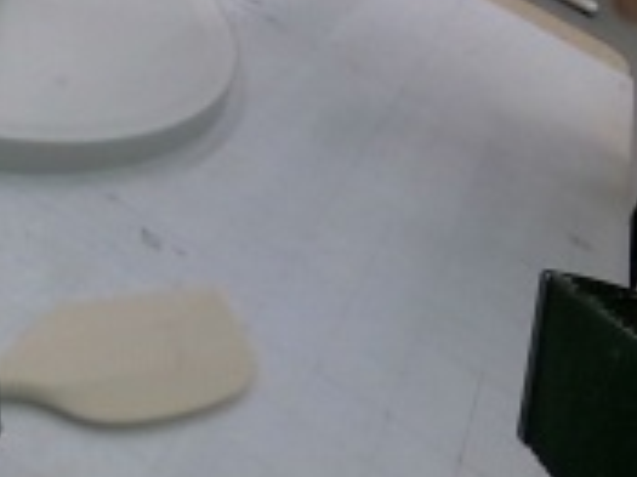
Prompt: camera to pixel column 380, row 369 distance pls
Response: approx. 247 mm

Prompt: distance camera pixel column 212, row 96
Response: approx. 297 mm

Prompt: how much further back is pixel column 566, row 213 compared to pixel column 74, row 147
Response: approx. 129 mm

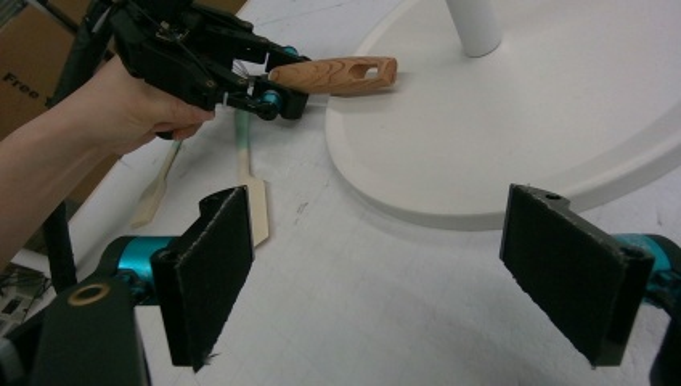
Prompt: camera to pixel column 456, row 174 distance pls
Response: approx. 154 mm

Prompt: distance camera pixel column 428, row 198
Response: approx. 155 mm

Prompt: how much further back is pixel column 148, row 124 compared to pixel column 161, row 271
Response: approx. 203 mm

